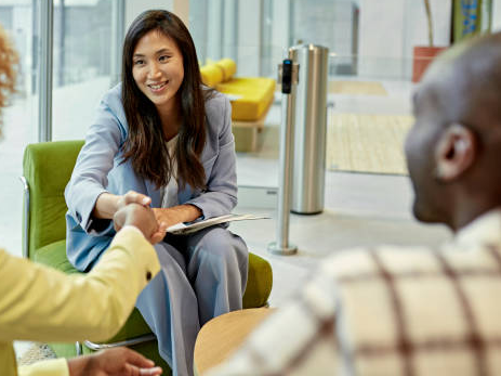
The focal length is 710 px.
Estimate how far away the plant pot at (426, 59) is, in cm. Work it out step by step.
Edges: (443, 46), (413, 83)
True size ≈ 40.5 cm
Size in pixels = √((443 − 413)² + (83 − 46)²) = 48 px
Distance from the camera = focal length × true size / size in pixels = 710 × 40.5 / 48 = 599.1 cm
